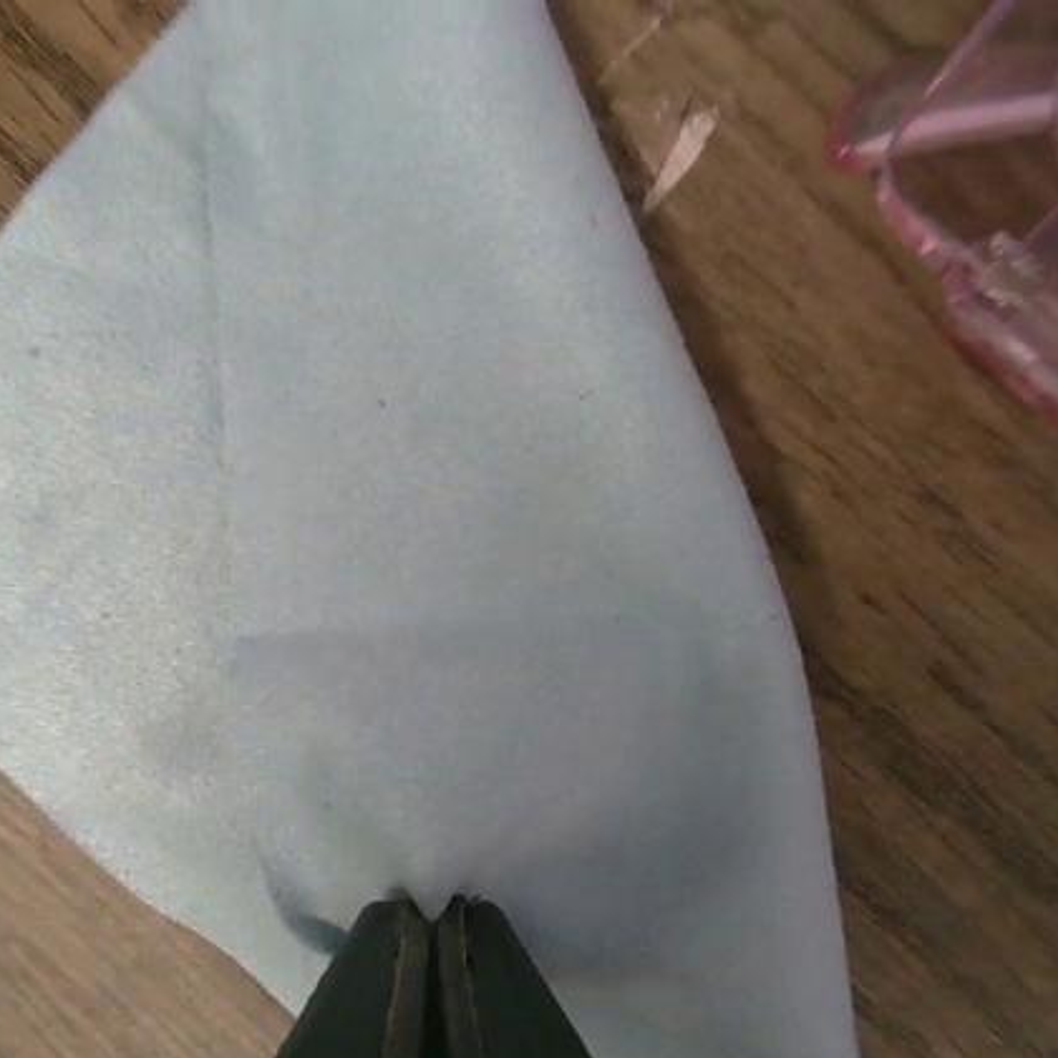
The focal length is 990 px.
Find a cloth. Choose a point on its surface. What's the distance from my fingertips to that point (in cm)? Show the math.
Where the fingertips would meet: at (429, 959), depth ≈ 9.5 cm
Cloth: at (293, 505), depth ≈ 10.3 cm
Forward = object depth - fingertip depth = 10.3 - 9.5 = 0.8 cm
Right of the fingertips ≈ -1.4 cm
Down from the fingertips ≈ -4.5 cm
Distance = √(forward² + right² + down²) = √(0.8² + (-1.4)² + (-4.5)²) = 4.8 cm
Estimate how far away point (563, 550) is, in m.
0.100
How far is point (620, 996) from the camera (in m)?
0.107
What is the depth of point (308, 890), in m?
0.109
